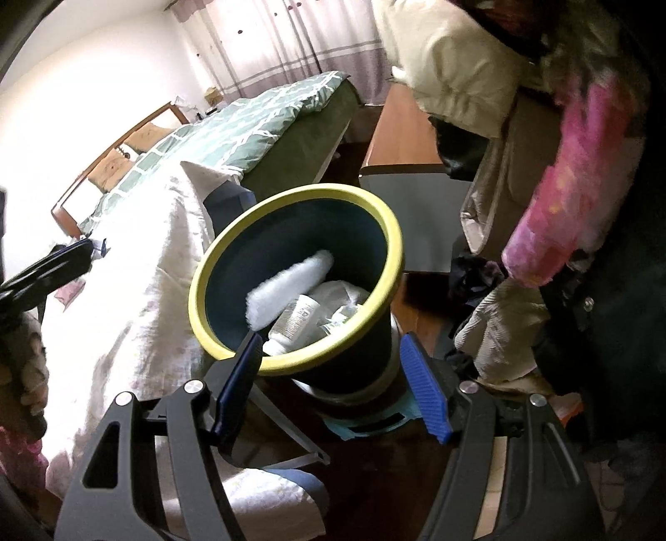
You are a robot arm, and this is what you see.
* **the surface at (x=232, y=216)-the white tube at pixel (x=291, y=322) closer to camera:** The white tube at pixel (x=291, y=322)
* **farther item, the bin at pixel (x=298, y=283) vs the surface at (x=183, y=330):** The bin at pixel (x=298, y=283)
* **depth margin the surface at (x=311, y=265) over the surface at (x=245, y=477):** 0.170m
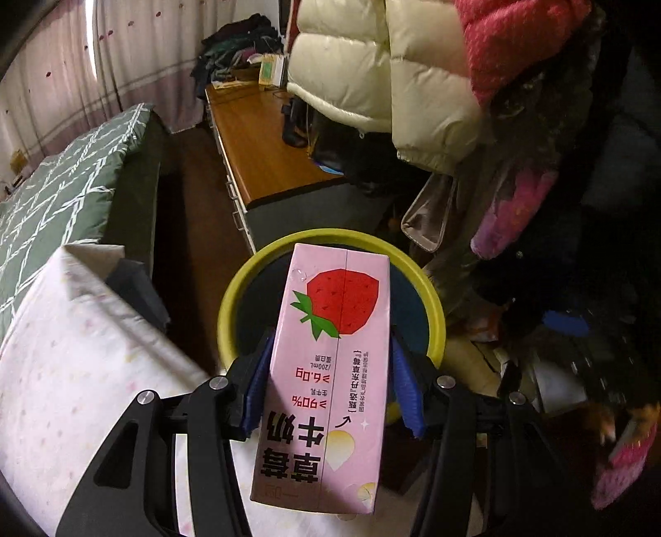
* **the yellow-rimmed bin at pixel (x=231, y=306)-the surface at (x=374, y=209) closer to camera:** The yellow-rimmed bin at pixel (x=231, y=306)
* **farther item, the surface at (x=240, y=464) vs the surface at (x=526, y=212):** The surface at (x=526, y=212)
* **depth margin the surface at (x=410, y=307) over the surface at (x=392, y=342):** 0.185m
